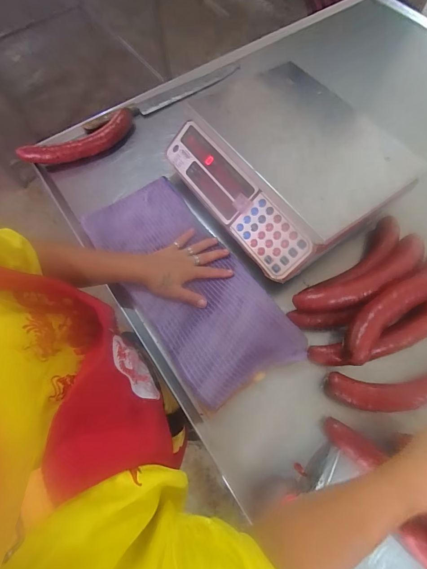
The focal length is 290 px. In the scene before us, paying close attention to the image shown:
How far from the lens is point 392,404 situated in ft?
1.35

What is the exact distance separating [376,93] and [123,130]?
0.93 m

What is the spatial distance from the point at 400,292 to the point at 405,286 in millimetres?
15

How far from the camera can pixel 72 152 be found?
60.3cm

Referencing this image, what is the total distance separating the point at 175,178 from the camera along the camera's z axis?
0.61 meters

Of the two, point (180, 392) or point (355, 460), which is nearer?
point (355, 460)

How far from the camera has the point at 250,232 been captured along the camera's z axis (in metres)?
0.49

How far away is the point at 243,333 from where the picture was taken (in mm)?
469

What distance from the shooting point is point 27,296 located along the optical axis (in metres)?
0.25

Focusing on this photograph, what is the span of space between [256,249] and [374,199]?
0.20 meters

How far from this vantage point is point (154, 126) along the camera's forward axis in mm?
673

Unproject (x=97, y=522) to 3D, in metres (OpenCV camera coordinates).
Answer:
(-0.071, 0.145, 0.179)

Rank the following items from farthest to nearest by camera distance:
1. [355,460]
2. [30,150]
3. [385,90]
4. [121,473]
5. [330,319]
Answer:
[385,90] > [30,150] > [330,319] > [355,460] > [121,473]

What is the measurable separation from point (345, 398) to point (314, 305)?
14.1cm

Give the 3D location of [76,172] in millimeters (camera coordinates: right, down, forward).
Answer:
(-301, -246, 637)

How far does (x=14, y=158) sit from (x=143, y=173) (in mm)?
1367

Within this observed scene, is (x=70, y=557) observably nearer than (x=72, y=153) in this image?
Yes

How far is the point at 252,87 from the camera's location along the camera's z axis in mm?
567

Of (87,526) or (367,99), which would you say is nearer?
(87,526)

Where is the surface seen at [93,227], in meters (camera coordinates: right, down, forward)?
(-0.223, -0.107, 0.540)

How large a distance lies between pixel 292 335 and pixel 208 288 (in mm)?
158

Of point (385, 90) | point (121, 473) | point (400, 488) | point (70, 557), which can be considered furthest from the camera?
point (385, 90)

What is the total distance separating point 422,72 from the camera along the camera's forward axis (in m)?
0.95
